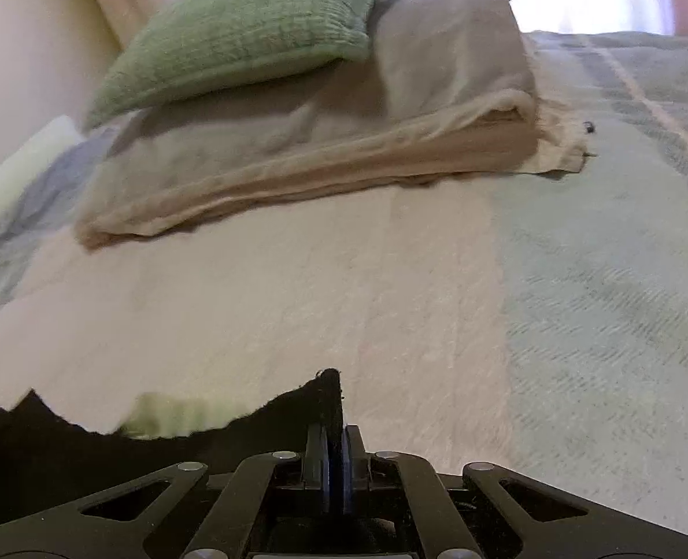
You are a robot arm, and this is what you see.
[INFO] the surface at 470,151 distance from viewpoint: 36 cm.
[INFO] real distance the surface at 444,222 to the surface at 62,122: 152 cm.
[INFO] camera-to-surface at 672,211 distance: 26 cm.
[INFO] camera-to-surface at 497,19 distance: 37 cm.
[INFO] closest between the surface at 62,122 and the surface at 665,510: The surface at 665,510.
[INFO] nearer item, the surface at 348,328 vs the surface at 444,222: The surface at 348,328.
